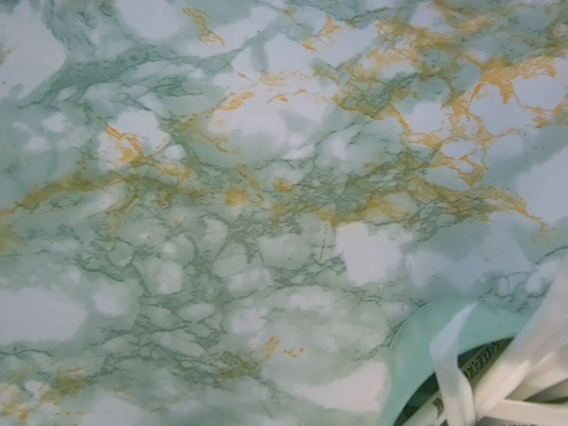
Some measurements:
What distance is pixel 408,271 from the camera at? [inches]
Answer:
Roughly 10.4 inches.
What is the direct line distance between pixel 285,322 and pixel 427,96? [inches]
Answer:
Roughly 7.1 inches.
How far away does pixel 285,322 sit from the point where this was shot? [inches]
Answer:
Roughly 11.1 inches.
If I'm looking through this camera, how far away is pixel 413,309? [inches]
Answer:
Roughly 10.2 inches.
How far does pixel 298,182 lie from the point of view of this shot? [inches]
Answer:
Roughly 11.5 inches.
